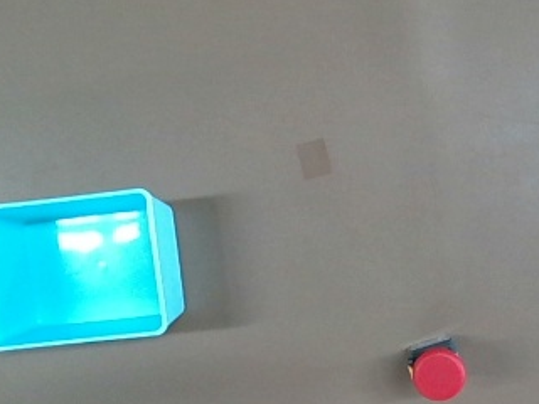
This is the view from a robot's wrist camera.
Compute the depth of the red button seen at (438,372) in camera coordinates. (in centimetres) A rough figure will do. 48 centimetres
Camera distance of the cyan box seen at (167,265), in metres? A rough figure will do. 0.51 metres
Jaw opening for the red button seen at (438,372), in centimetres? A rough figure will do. 4 centimetres
